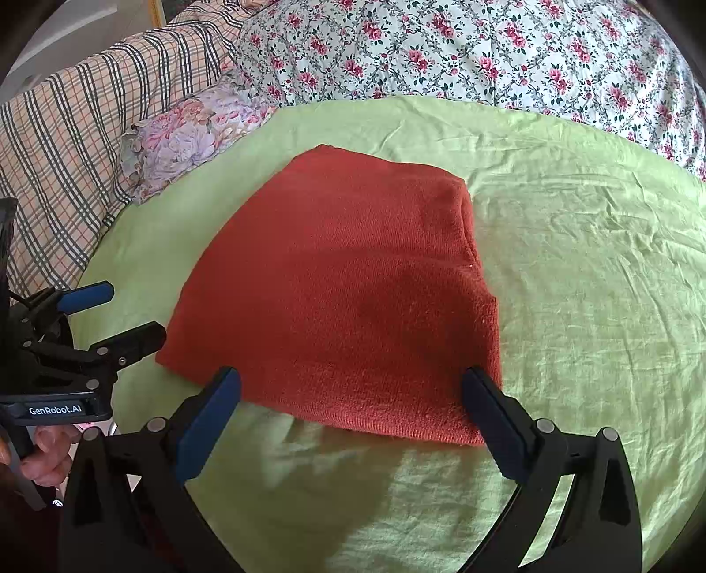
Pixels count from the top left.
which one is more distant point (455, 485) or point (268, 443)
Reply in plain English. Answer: The more distant is point (268, 443).
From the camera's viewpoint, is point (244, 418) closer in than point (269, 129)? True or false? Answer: True.
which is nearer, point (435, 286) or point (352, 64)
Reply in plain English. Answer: Point (435, 286) is closer.
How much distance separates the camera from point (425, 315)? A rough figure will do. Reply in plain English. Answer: I'd estimate 13 centimeters.
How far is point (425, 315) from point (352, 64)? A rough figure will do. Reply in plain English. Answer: Close to 59 centimeters.
